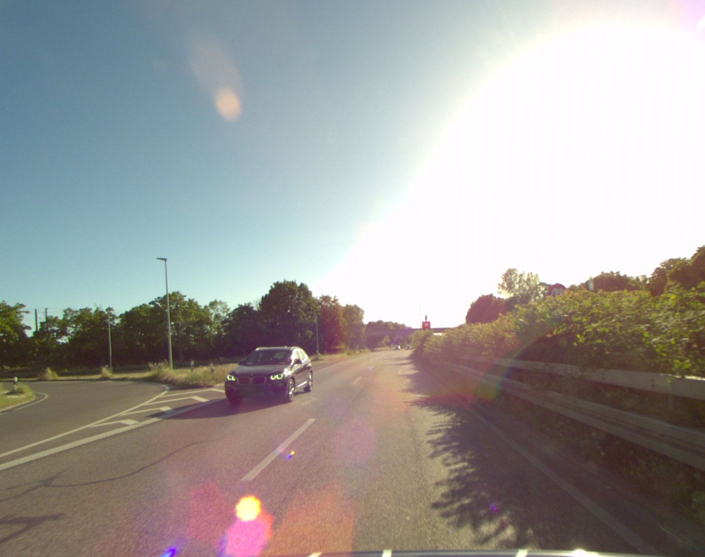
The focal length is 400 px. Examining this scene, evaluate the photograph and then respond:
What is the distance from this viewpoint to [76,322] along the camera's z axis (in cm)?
6705

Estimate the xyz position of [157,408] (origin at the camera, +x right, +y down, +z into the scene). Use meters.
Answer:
(-5.77, 3.93, 12.09)

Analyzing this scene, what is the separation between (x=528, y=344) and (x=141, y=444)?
7.56 meters

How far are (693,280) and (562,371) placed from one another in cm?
6279

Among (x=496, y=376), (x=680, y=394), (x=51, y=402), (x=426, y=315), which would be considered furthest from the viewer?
(x=426, y=315)

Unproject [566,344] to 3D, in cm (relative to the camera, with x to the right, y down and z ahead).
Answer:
(345, 105, 604)

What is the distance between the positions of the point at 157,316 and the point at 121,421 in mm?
66136

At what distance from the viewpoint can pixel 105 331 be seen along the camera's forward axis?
2553 inches

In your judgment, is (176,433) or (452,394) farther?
(452,394)

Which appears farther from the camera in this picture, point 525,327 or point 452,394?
point 452,394

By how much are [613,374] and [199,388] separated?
1632cm

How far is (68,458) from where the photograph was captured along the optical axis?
661 centimetres

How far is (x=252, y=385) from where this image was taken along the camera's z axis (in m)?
10.9

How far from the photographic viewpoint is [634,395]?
395 centimetres

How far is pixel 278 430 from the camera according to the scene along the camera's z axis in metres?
7.98

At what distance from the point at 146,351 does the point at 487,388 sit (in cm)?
7782

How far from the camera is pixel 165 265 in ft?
102

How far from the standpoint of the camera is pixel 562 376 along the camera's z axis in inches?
229

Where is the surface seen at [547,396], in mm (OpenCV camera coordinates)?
(2751, 1646, 5207)

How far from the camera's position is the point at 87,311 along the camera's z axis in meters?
65.3

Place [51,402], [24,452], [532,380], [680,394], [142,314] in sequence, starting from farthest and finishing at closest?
[142,314] > [51,402] > [24,452] > [532,380] > [680,394]

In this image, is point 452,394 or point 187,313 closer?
point 452,394

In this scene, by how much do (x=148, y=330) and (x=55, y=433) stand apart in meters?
68.2
